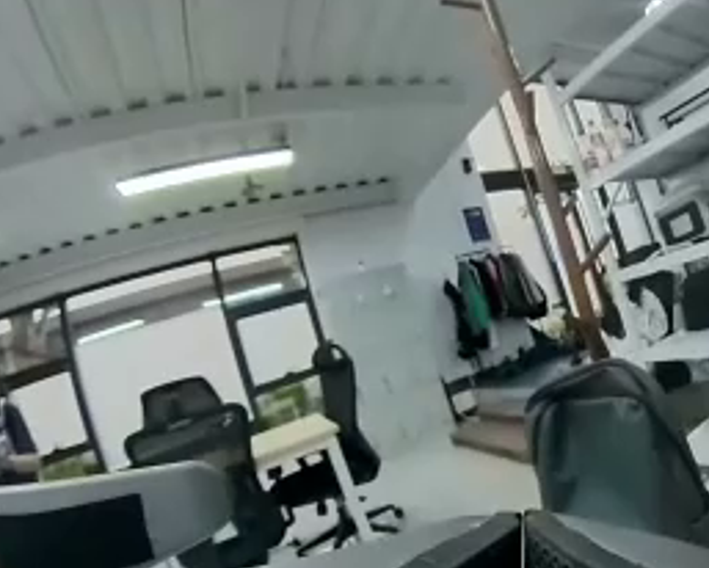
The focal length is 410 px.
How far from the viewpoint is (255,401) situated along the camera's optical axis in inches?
174.88

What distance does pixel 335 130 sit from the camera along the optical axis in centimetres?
355.5

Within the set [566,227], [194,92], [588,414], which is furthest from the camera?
[194,92]

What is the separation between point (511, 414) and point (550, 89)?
2522mm

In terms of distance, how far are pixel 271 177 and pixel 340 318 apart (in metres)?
1.478

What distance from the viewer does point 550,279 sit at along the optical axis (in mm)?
5372

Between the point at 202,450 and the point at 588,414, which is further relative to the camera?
the point at 202,450

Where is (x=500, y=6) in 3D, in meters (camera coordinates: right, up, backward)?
(0.785, 1.790, -2.303)

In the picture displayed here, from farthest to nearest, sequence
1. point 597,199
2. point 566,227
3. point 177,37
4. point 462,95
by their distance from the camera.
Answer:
point 462,95 > point 177,37 > point 597,199 > point 566,227

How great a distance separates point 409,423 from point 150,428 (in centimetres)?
279.0

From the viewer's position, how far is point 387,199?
484.3 centimetres

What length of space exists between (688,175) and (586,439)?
1696 millimetres

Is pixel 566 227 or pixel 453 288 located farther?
pixel 453 288

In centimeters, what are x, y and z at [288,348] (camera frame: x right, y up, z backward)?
(-71.5, -67.7, -462.4)

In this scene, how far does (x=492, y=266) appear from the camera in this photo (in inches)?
180.97

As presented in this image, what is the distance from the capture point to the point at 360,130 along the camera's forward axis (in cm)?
364.5

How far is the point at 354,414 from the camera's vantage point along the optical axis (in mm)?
2234

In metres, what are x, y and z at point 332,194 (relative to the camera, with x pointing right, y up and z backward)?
(-0.260, 0.972, -4.719)

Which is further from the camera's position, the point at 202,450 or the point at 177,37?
the point at 177,37

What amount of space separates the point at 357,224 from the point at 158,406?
3.390 metres

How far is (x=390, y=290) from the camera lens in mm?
4270

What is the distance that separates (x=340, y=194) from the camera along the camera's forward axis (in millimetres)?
4739

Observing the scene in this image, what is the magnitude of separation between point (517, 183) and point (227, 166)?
417.8 centimetres
